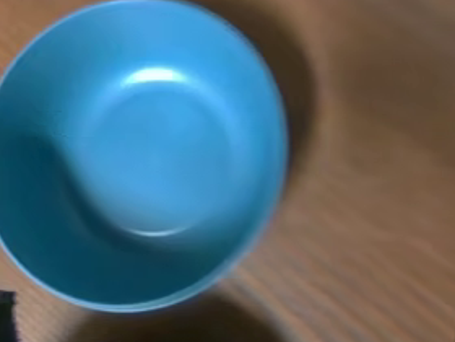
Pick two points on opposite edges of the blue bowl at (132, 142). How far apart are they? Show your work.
Real size ≈ 16.9 cm
Opposite edges: (20, 266), (245, 40)
Size in the image = sqrt((245 - 20)^2 + (266 - 40)^2) = 319 px
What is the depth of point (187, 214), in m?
0.331
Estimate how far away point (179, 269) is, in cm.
30.5
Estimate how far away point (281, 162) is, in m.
0.282
